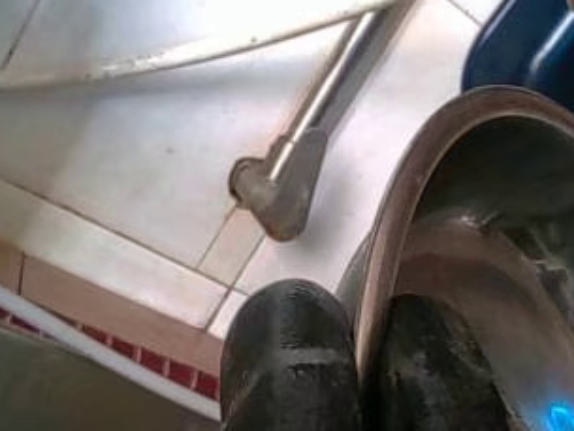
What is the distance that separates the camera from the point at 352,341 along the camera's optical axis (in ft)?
0.287

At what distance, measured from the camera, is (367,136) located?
1.660ft

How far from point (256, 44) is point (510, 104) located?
0.871 feet

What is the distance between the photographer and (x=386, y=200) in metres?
0.109

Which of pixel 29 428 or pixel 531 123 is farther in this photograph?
pixel 29 428

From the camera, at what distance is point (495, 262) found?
0.200 metres

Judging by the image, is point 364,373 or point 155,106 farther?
point 155,106

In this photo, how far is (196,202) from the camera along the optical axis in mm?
488

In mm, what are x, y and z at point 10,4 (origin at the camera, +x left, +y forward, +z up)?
(150, 420, 114)

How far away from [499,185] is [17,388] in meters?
0.306

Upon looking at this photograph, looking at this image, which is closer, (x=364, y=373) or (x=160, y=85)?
(x=364, y=373)

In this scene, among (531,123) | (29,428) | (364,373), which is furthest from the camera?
(29,428)

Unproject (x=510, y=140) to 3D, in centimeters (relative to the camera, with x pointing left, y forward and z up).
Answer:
(-5.1, 17.2, 1.7)

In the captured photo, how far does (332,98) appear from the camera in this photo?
1.513 feet

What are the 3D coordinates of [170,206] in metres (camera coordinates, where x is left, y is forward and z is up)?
(0.074, 0.484, 0.005)

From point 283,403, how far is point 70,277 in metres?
0.427

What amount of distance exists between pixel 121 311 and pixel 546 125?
0.350m

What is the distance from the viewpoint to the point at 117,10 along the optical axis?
0.437m

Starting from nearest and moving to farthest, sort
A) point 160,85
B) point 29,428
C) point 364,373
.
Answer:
point 364,373
point 29,428
point 160,85

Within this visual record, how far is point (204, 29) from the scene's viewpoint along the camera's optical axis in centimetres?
45.4

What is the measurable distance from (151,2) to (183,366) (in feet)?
0.699

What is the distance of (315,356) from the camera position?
0.077m
